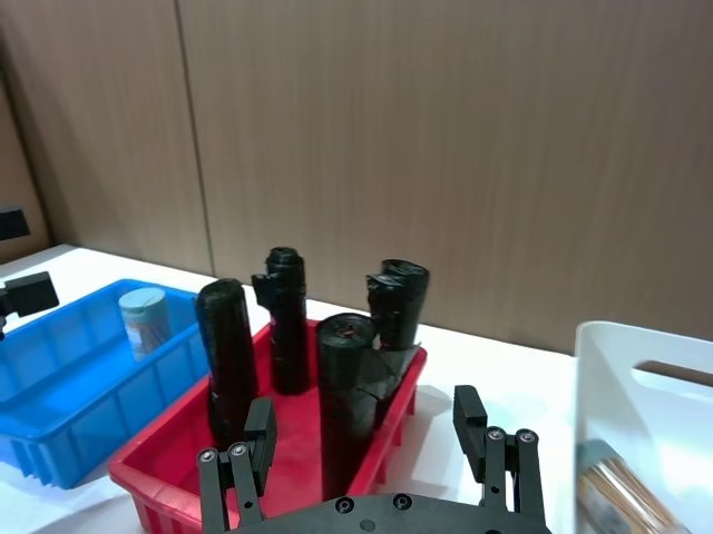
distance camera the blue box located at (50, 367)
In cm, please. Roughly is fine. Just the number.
49
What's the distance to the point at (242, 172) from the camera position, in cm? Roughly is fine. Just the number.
64
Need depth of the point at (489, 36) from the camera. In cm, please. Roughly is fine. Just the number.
46
